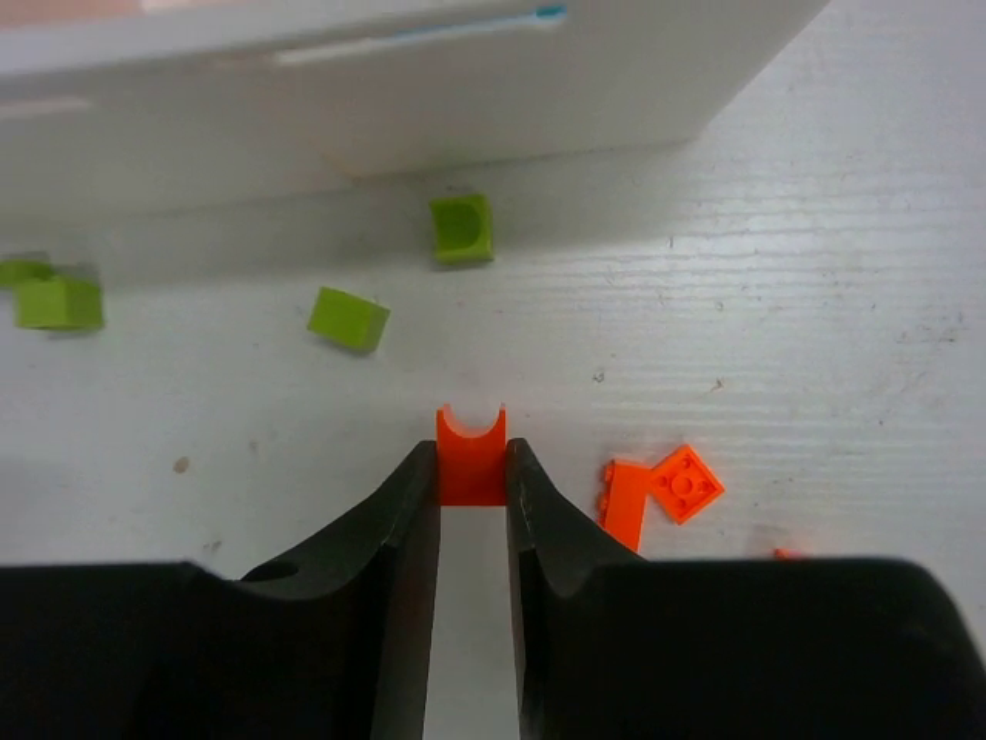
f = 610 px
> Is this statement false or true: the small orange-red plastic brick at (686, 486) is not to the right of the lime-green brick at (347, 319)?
false
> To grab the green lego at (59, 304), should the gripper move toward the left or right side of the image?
left
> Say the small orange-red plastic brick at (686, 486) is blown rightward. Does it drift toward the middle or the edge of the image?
the edge
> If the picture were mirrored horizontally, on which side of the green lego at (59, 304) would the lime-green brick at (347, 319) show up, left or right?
left
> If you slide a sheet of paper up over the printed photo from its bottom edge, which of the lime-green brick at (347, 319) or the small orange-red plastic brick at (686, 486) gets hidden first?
the small orange-red plastic brick
